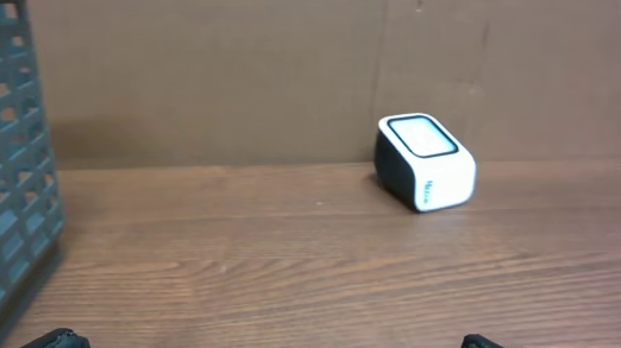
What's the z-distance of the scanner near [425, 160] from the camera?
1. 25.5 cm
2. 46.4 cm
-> 2
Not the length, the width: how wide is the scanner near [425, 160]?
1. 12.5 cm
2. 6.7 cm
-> 1
